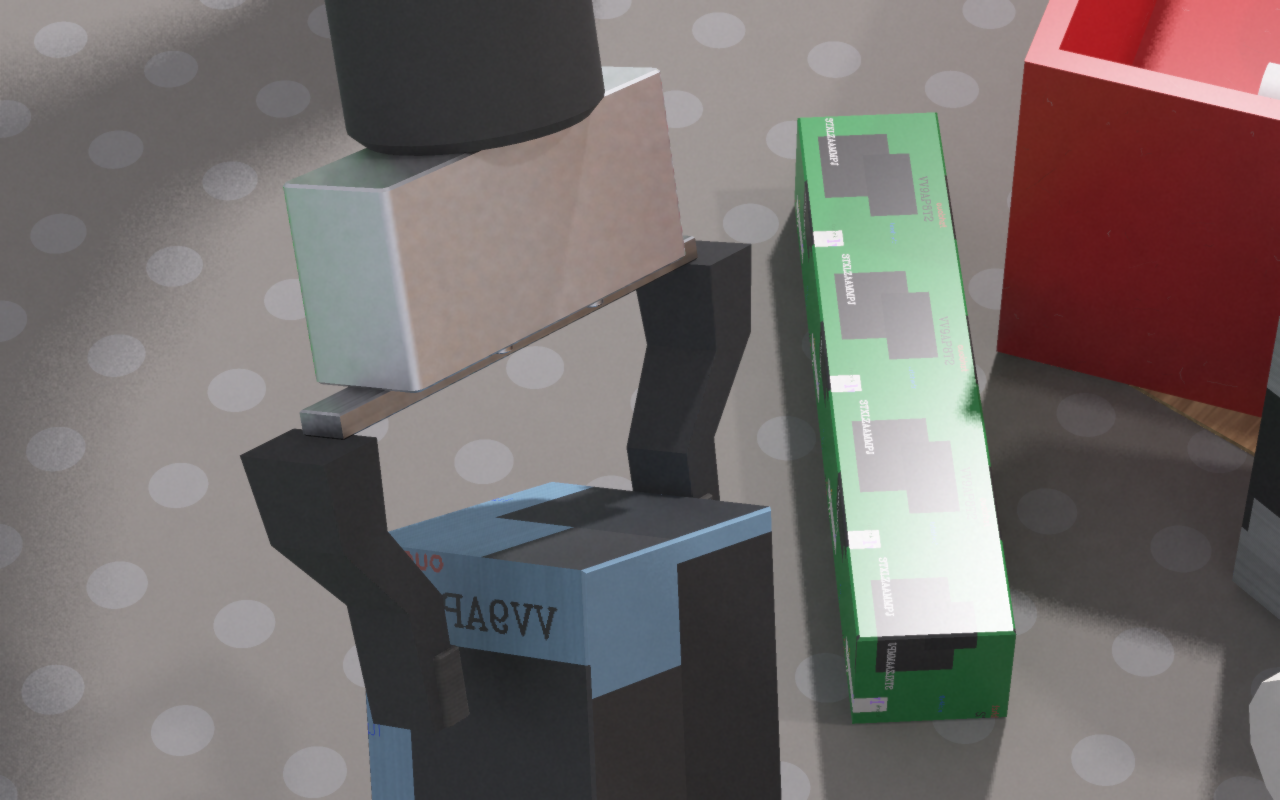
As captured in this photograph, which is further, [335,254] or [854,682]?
[854,682]

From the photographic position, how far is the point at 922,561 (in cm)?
101.0

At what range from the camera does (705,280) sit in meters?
0.872

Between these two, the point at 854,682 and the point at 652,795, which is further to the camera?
the point at 854,682

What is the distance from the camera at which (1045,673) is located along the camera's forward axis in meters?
1.033

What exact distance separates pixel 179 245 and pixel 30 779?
8.17 inches

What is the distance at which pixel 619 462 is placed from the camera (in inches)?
42.78

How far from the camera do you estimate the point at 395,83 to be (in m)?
0.786

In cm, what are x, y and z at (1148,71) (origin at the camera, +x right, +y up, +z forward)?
(14.2, 9.2, 102.1)

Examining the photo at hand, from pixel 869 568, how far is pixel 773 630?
14.8cm

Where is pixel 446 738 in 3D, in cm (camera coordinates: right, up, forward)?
(-4.4, -7.7, 83.6)

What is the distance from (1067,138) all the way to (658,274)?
217 millimetres

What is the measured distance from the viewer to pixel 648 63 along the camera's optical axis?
1203mm

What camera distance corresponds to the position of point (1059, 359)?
43.57 inches

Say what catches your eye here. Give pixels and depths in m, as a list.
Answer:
- box (901,424): 1.044 m

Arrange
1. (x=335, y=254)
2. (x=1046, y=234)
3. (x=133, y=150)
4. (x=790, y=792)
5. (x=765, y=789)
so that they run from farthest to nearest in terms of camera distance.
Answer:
(x=133, y=150)
(x=1046, y=234)
(x=790, y=792)
(x=765, y=789)
(x=335, y=254)

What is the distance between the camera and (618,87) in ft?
2.727

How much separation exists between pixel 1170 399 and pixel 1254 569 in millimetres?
79
